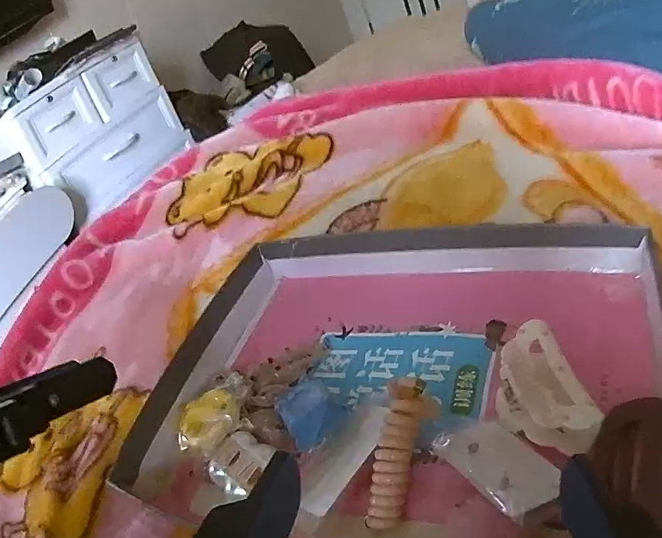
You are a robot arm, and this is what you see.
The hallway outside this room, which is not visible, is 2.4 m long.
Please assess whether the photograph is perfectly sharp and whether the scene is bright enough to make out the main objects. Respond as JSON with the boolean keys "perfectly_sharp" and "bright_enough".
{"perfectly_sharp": false, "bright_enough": true}
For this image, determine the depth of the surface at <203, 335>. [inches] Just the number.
13.5
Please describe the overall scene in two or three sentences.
A shallow open box holding assorted small items rests on a pink blanket decorated with yellow cartoon bears. Parts of a dark gripper are visible at the edges of the view. In the background there is a white chest of drawers with objects piled on top of it.
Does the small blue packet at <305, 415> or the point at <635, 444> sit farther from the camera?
small blue packet
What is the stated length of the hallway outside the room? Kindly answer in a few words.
2.4 m
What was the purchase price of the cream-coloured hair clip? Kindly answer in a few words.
The photo cannot show this.
